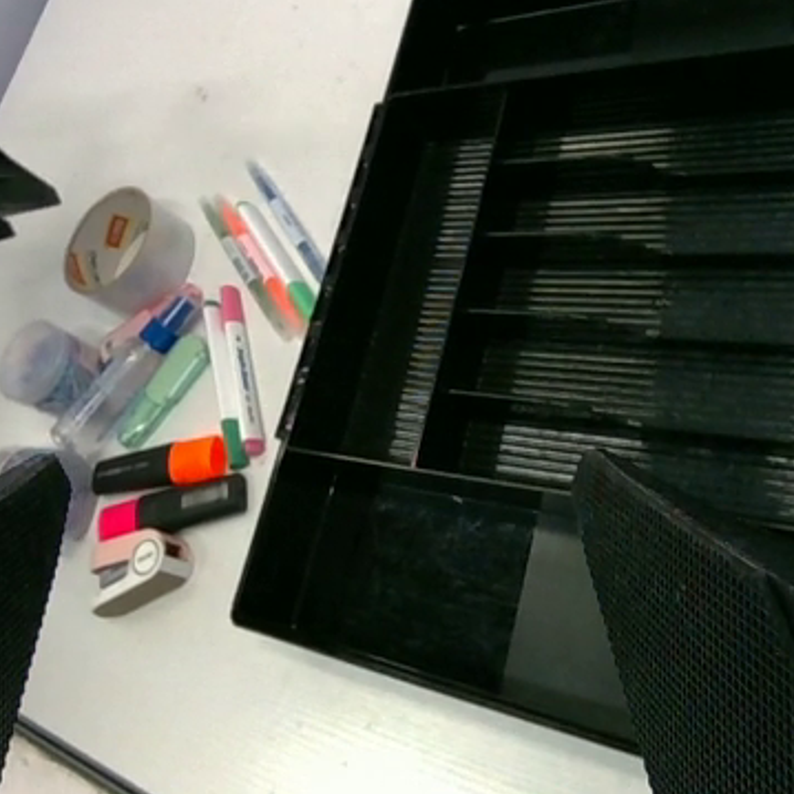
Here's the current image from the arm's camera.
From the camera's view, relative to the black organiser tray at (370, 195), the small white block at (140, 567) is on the left.
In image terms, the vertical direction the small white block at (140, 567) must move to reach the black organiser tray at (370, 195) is up.
